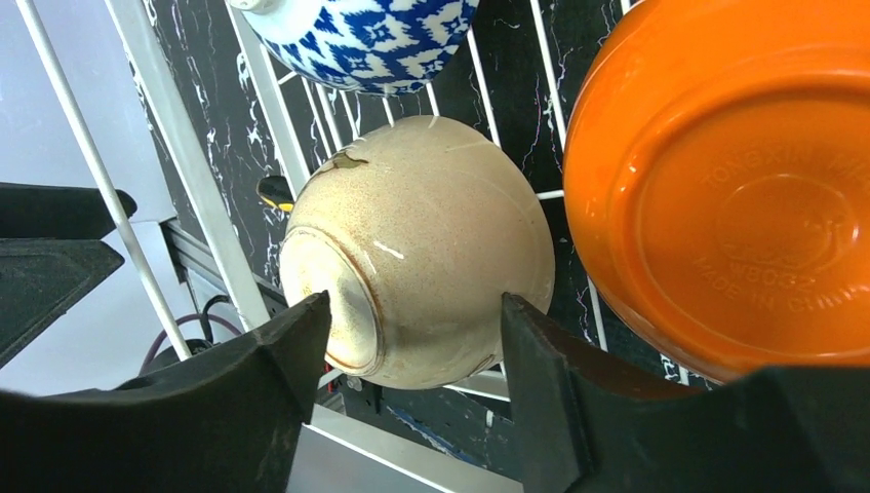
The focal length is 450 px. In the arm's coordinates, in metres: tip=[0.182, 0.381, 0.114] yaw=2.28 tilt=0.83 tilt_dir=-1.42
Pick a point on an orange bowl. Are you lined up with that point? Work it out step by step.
Orange bowl: at (717, 149)
Spot straight below the gripper: (412, 303)
Offset right in the picture ≈ 0.075 m
Offset up in the picture ≈ 0.064 m
Picture right, in the arm's axes = (cos(yaw), sin(yaw)) = (cos(2.28), sin(2.28)) = (-0.651, 0.759)
Picture up, in the arm's axes = (-sin(yaw), cos(yaw)) = (-0.759, -0.651)
Move = offset right · picture right + offset up · picture up = 0.075 · (-0.651, 0.759) + 0.064 · (-0.759, -0.651) = (-0.097, 0.015) m
New position = tip + move = (0.182, 0.381) + (-0.097, 0.015) = (0.085, 0.396) m
Length of the move = √((-0.097)² + 0.015²) = 0.098 m
Lined up (within 0.02 m)? 0.098 ≥ 0.02, so no
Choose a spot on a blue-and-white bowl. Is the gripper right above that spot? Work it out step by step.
Blue-and-white bowl: at (369, 46)
Spot straight below the gripper: (412, 303)
Offset right in the picture ≈ -0.036 m
Offset up in the picture ≈ 0.078 m
Picture right, in the arm's axes = (cos(yaw), sin(yaw)) = (cos(2.28), sin(2.28)) = (-0.651, 0.759)
Picture up, in the arm's axes = (-sin(yaw), cos(yaw)) = (-0.759, -0.651)
Move = offset right · picture right + offset up · picture up = -0.036 · (-0.651, 0.759) + 0.078 · (-0.759, -0.651) = (-0.036, -0.078) m
New position = tip + move = (0.182, 0.381) + (-0.036, -0.078) = (0.146, 0.303) m
Length of the move = √((-0.036)² + (-0.078)²) = 0.086 m
Lined up (within 0.02 m)? 0.086 ≥ 0.02, so no
